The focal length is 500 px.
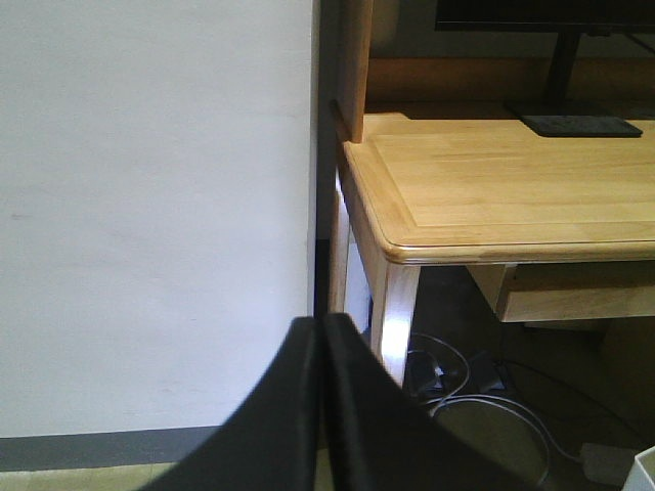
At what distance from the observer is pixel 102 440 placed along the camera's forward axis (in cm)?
102.6

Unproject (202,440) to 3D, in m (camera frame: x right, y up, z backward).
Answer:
(-0.236, -0.445, -1.049)

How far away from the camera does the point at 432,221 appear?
1.879 feet

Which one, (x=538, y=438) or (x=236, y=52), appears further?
(x=538, y=438)

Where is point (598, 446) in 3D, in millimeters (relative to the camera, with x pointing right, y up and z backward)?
(647, -513, -1178)

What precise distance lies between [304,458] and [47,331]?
0.957 metres

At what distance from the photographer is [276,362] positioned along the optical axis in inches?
3.69

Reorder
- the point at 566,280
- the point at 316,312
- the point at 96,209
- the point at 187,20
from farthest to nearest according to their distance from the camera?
1. the point at 316,312
2. the point at 96,209
3. the point at 187,20
4. the point at 566,280

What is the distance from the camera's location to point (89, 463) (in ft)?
3.463

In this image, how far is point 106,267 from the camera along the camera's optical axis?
2.748ft

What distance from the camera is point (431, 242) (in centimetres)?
53.6

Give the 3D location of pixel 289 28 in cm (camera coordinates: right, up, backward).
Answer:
(-3.7, 26.1, -68.0)

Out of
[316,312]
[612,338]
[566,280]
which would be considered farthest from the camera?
[612,338]

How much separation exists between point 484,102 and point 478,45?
111 millimetres

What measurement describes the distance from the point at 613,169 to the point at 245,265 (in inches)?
22.48

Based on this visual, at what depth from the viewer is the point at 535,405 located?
129.1 centimetres

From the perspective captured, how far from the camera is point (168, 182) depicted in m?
0.775

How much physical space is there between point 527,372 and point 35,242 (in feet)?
4.013

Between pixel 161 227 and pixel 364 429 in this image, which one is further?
pixel 161 227

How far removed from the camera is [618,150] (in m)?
0.764

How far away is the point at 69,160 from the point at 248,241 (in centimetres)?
29.2

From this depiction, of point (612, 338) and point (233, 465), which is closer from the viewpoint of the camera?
point (233, 465)

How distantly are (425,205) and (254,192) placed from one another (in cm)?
29.8
